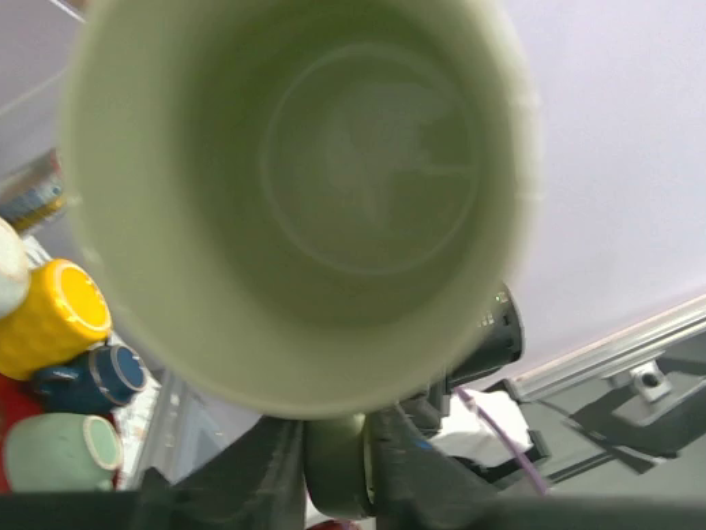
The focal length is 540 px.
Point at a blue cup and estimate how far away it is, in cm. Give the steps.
Position in the image: (100, 382)
Edges: (79, 355), (103, 415)
Apparent size = √((103 - 79)² + (415 - 355)²) = 65 px
Real size ≈ 5.9 cm
Distance = focal length × real size / apparent size = 540 × 5.9 / 65 = 49.0 cm
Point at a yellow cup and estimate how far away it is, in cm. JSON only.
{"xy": [63, 316], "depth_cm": 44.7}
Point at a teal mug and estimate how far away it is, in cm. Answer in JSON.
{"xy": [57, 453], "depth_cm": 42.8}
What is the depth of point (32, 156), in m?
0.599
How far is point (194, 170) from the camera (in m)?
0.124
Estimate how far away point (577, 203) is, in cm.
70.3
